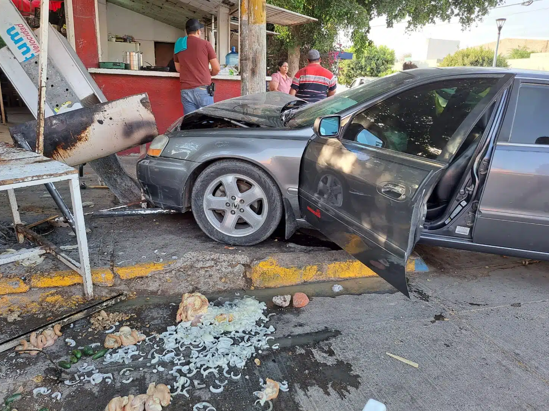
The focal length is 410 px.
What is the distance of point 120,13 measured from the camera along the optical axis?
13.4m

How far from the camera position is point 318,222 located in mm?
3159

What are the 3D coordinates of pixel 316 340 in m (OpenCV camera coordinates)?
(0.27, 0.88, 2.64)

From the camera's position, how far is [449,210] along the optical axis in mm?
3004

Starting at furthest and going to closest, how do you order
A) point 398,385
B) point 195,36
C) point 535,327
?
point 195,36 → point 535,327 → point 398,385

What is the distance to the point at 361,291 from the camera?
3.36 meters

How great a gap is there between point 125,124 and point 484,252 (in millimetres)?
3370

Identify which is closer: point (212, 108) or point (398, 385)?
point (398, 385)

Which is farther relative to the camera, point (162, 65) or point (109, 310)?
point (162, 65)

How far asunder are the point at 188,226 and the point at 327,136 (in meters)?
1.78

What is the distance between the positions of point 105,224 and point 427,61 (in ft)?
195

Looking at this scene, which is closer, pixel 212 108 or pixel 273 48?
pixel 212 108

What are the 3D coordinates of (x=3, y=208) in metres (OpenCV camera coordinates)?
(-2.91, 0.04, 4.39)

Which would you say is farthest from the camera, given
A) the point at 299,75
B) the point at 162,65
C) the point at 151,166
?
the point at 162,65

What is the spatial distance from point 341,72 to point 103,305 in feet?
121

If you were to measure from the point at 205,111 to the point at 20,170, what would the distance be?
1.93m

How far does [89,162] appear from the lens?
161 inches

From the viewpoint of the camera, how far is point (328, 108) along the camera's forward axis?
3507 mm

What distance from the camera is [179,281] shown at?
3262 millimetres

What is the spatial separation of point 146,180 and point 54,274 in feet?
3.78

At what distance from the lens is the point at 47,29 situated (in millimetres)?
2841

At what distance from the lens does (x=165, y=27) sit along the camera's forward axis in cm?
1438

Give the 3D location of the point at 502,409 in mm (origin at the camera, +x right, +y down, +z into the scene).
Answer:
(1188, 1063, 2116)
